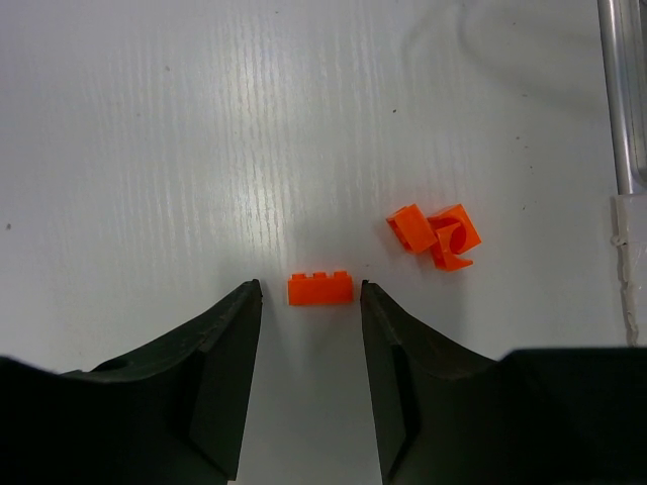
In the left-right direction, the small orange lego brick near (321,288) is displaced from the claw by 5 mm right.
